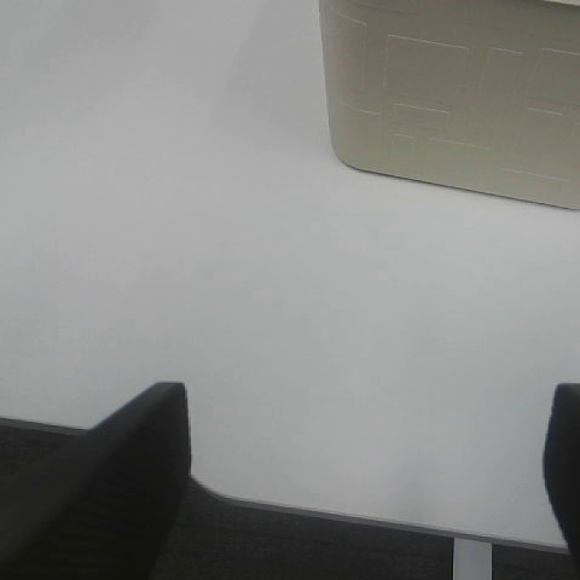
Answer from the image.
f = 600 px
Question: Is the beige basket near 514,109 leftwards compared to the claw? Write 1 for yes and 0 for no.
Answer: 0

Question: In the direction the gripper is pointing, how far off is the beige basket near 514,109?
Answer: 30.2 cm

